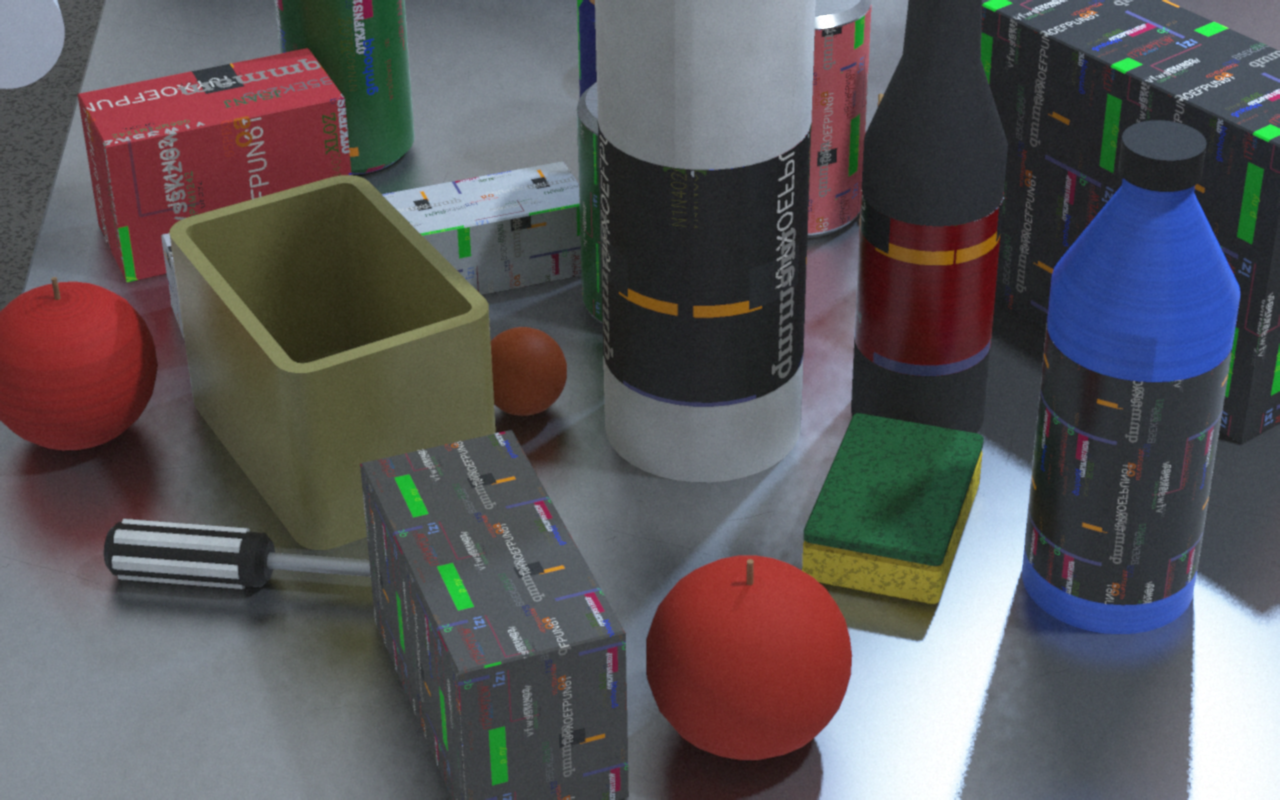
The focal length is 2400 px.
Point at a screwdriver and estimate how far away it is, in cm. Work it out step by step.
Location: (207, 555)
Edges: (104, 547), (369, 568)
Size in pixels = √((369 − 104)² + (568 − 547)²) = 266 px
Actual size ≈ 10.9 cm
Distance from the camera = focal length × actual size ÷ size in pixels = 2400 × 10.9 ÷ 266 = 98.3 cm
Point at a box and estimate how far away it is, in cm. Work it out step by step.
Location: (206, 146)
Edges: (93, 189), (347, 139)
Size in pixels = √((347 − 93)² + (189 − 139)²) = 259 px
Actual size ≈ 12.7 cm
Distance from the camera = focal length × actual size ÷ size in pixels = 2400 × 12.7 ÷ 259 = 117.7 cm
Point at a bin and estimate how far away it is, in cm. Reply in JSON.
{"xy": [316, 306], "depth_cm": 110.6}
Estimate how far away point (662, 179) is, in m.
0.960
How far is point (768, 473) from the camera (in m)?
1.046
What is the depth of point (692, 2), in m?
0.912
